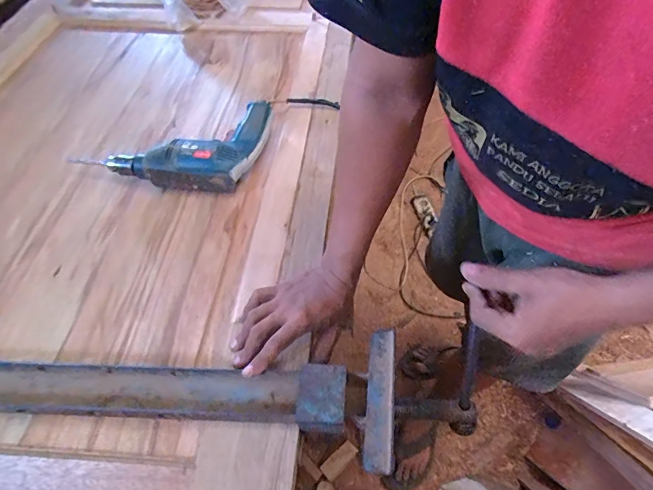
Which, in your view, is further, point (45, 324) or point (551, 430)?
point (551, 430)

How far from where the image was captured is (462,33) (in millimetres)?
248

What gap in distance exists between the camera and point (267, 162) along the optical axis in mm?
712

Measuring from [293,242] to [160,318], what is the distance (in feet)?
0.677

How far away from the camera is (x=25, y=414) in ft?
1.608

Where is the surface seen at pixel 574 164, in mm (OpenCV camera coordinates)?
(168, -54, 256)

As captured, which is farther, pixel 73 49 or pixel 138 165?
pixel 73 49

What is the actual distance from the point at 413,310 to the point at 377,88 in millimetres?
1211

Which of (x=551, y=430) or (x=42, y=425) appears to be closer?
(x=42, y=425)

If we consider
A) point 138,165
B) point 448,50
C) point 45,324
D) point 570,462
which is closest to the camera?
point 448,50

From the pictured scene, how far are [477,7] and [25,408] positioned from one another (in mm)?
602

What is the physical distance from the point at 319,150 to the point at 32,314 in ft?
1.582

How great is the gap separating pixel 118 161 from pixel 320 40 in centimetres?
54.3

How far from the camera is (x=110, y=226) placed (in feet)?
2.172

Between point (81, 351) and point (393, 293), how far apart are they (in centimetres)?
110.6

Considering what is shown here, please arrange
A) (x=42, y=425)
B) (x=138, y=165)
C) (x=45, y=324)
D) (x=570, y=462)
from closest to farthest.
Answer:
(x=42, y=425), (x=45, y=324), (x=138, y=165), (x=570, y=462)

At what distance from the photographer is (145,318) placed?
55.5 centimetres

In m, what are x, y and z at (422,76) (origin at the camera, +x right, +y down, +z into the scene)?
(0.085, -0.148, 0.345)

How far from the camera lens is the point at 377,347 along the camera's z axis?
45.2cm

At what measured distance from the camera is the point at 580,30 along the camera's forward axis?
0.630 ft

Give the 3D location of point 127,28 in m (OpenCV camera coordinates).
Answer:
(-0.512, -0.562, 1.078)

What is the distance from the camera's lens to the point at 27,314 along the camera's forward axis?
0.575 metres

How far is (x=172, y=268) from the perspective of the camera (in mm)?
600
